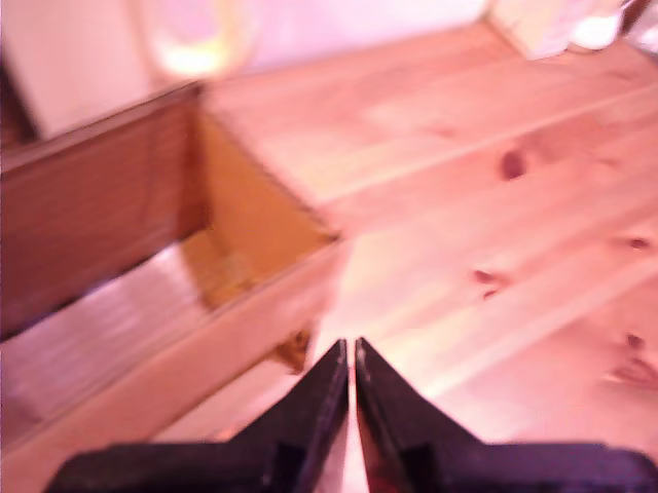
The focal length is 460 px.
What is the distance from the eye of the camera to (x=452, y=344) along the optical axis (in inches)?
13.99

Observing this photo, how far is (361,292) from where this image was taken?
37.0cm

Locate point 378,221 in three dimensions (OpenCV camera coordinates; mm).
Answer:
(41, -26, 409)

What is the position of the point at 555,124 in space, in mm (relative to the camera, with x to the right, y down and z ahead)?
(245, -138, 510)

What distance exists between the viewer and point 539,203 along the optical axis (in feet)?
1.458

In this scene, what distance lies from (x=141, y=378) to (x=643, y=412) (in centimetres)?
35.5

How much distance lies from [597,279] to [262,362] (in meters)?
0.295

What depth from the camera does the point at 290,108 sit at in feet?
1.552

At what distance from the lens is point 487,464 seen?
0.177 feet

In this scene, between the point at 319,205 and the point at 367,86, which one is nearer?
the point at 319,205

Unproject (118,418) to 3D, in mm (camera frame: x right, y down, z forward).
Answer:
(-83, 66, 181)

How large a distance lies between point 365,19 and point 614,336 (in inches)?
15.89

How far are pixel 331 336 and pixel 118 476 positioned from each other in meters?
0.294

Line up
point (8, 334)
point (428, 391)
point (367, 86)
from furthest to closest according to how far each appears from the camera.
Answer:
1. point (367, 86)
2. point (428, 391)
3. point (8, 334)

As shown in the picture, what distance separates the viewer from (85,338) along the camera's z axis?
281 mm

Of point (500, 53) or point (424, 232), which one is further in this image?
point (500, 53)

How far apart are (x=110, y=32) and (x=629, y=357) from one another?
17.07 inches

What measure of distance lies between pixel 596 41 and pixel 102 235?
2.010 ft

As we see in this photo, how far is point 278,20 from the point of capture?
46.7 centimetres

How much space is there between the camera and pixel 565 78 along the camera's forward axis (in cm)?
55.9

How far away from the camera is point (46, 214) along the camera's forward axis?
222 mm

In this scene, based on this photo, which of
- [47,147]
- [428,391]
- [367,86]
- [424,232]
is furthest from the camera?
[367,86]

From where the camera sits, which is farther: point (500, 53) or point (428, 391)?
point (500, 53)
